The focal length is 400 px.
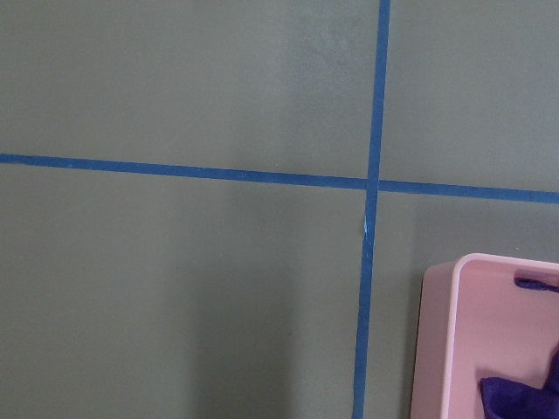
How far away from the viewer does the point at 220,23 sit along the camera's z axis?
0.40 meters

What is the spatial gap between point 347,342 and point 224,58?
28.9 centimetres

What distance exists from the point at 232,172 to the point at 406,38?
0.21 metres

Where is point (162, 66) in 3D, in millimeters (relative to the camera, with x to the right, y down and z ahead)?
(-115, -139, 396)

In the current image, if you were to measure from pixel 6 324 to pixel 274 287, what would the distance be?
25.5 cm

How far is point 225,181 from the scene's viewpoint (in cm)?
37.8

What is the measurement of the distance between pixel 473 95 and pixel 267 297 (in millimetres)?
263

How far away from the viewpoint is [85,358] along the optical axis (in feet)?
1.21

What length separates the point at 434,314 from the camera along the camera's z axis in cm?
29.4

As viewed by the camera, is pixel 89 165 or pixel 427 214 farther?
pixel 89 165

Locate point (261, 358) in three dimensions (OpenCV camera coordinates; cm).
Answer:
(-1.7, 13.3, 35.7)

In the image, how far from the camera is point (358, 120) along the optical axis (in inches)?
14.76

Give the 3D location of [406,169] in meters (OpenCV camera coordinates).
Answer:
(0.114, -0.035, 0.366)

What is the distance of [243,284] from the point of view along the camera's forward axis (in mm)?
365

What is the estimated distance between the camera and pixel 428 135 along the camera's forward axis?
0.37 m

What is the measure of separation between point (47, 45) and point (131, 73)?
9.6cm

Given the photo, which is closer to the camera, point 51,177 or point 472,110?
point 472,110

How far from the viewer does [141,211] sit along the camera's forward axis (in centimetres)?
38.0

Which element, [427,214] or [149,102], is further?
[149,102]

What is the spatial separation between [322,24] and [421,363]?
315 mm

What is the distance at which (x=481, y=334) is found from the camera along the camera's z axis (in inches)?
13.48
